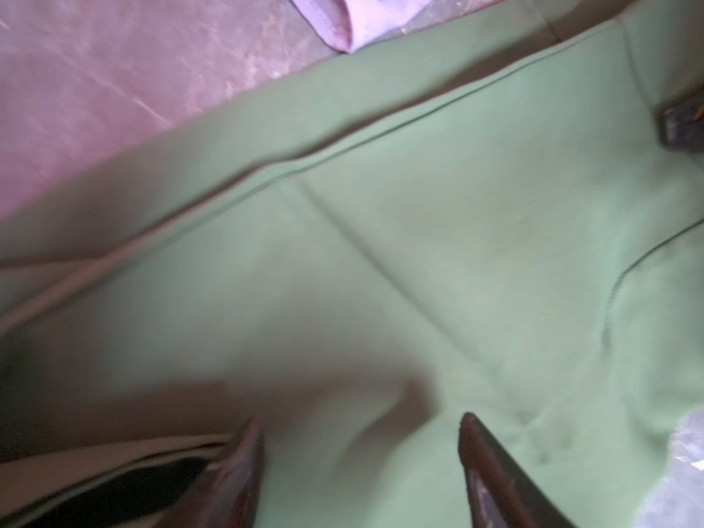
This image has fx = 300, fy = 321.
* **the spot at 104,121 camera depth:** 5.3 inches
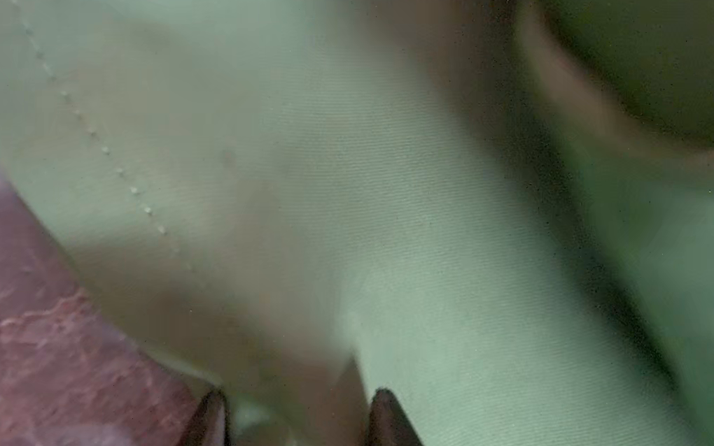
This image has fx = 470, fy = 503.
* **the spot at 239,71 camera depth:** 3.7 inches
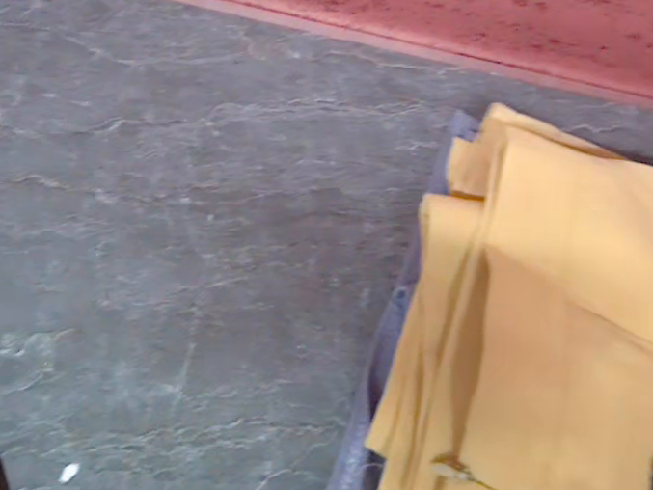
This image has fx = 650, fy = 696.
* **the spot at 570,99 camera depth:** 17.2 inches
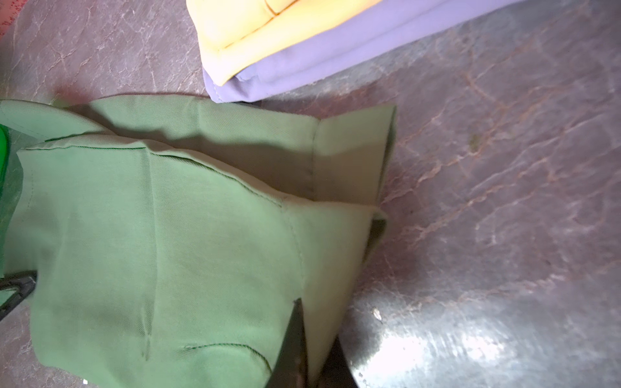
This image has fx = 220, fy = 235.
* **the spot at 192,53 camera depth:** 7.1 inches
